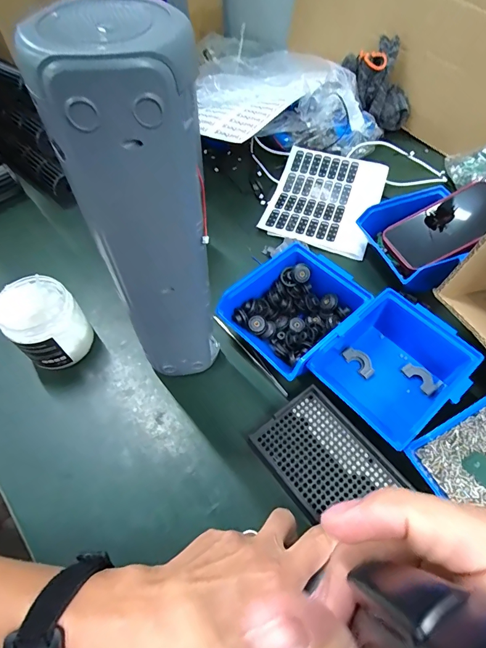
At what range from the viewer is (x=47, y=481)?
0.36m

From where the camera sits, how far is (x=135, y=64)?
0.17 m

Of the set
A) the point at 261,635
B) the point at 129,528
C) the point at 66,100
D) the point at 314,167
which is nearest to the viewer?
the point at 261,635

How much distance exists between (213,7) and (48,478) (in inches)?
39.57

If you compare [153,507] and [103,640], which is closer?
[103,640]

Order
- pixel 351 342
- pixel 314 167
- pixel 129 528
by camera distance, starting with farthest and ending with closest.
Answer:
pixel 314 167 > pixel 351 342 > pixel 129 528

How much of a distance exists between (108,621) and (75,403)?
236 millimetres

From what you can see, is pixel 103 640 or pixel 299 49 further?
pixel 299 49

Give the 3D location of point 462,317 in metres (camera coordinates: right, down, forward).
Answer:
(0.223, -0.006, 0.374)

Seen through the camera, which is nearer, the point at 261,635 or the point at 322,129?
the point at 261,635

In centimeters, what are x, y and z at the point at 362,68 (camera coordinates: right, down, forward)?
(19.7, -42.1, 61.3)

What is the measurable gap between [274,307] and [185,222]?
7.86 inches

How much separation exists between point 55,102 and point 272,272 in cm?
29.8

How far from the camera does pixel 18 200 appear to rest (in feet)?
1.92

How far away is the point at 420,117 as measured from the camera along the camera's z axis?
828 mm

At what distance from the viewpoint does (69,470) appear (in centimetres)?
36.5

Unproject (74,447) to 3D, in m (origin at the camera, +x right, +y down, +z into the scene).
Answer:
(-0.172, 0.127, 0.377)

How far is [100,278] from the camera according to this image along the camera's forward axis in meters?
0.48

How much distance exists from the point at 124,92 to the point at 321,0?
81.2 centimetres

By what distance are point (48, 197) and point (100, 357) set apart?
290 millimetres

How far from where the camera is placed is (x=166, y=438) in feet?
1.26

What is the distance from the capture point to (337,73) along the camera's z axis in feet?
1.82

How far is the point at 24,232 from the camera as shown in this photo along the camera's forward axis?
543 mm
